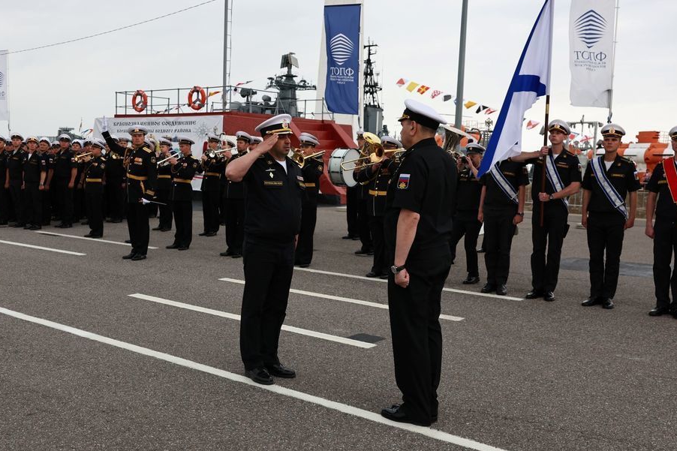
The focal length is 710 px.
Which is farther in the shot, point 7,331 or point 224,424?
point 7,331

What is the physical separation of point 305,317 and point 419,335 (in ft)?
10.4

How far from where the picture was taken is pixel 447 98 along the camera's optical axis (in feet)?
82.7

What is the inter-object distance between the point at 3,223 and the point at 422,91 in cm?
1756

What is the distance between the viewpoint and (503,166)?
9.23 meters

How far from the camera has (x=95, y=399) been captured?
4634mm

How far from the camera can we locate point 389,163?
1018 centimetres

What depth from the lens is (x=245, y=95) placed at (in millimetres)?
27507

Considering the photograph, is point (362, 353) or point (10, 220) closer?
point (362, 353)

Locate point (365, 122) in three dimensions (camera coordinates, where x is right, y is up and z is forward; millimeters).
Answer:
(1455, 5507, 38357)

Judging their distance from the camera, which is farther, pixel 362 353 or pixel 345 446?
pixel 362 353

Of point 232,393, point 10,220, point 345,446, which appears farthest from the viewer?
point 10,220

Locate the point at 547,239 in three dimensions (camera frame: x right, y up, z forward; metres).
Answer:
(2.67, -0.18, 9.17)

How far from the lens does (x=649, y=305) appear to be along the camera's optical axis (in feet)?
27.6

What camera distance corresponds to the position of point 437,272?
171 inches

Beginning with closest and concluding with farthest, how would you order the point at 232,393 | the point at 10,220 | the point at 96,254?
the point at 232,393, the point at 96,254, the point at 10,220

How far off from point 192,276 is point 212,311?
7.60 feet

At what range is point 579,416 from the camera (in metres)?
4.59

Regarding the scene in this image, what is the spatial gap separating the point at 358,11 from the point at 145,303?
11230 mm

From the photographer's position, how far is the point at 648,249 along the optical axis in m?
13.9

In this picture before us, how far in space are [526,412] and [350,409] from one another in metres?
1.15

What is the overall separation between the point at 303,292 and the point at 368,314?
1.46m

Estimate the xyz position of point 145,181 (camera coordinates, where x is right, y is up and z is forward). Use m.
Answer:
(-3.13, 0.72, 11.46)
